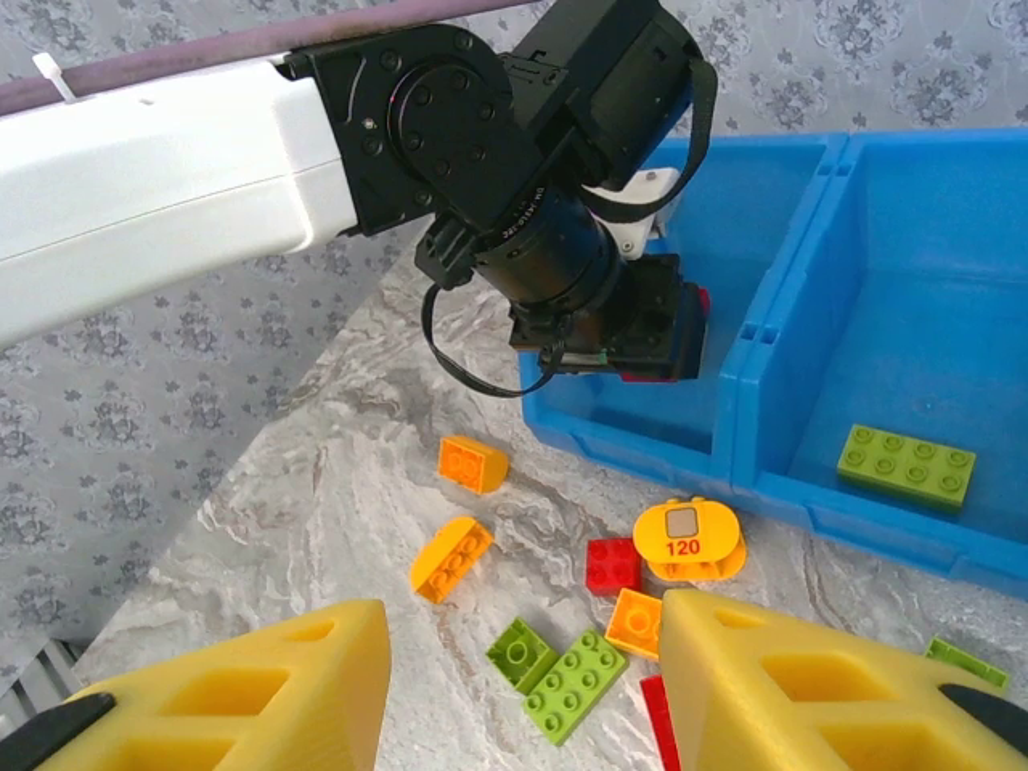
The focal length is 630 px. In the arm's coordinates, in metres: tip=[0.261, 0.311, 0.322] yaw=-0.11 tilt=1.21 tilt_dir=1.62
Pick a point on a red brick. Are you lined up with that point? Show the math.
Red brick: at (614, 566)
Going straight down, the gripper lands: below the image
Offset right in the image ≈ -0.058 m
Offset up in the image ≈ 0.144 m
Image right, in the arm's axes = (cos(yaw), sin(yaw)) = (cos(-0.11), sin(-0.11)) = (0.994, -0.110)
Image up, in the arm's axes = (-sin(yaw), cos(yaw)) = (0.110, 0.994)
Move = offset right × image right + offset up × image up = -0.058 × (0.994, -0.110) + 0.144 × (0.110, 0.994) = (-0.042, 0.150) m
Target = tip + move = (0.261, 0.311) + (-0.042, 0.150) = (0.219, 0.461) m
Distance to move = √((-0.042)² + 0.150²) = 0.156 m
Lined up (within 0.02 m)? 0.156 ≥ 0.02, so no
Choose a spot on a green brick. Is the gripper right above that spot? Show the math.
Green brick: at (906, 465)
Going straight down, the gripper lands: below the image
Offset right in the image ≈ 0.121 m
Offset up in the image ≈ 0.165 m
Image right, in the arm's axes = (cos(yaw), sin(yaw)) = (cos(-0.11), sin(-0.11)) = (0.994, -0.110)
Image up, in the arm's axes = (-sin(yaw), cos(yaw)) = (0.110, 0.994)
Move = offset right × image right + offset up × image up = 0.121 × (0.994, -0.110) + 0.165 × (0.110, 0.994) = (0.138, 0.151) m
Target = tip + move = (0.261, 0.311) + (0.138, 0.151) = (0.399, 0.462) m
Distance to move = √(0.138² + 0.151²) = 0.205 m
Lined up (within 0.02 m)? 0.205 ≥ 0.02, so no
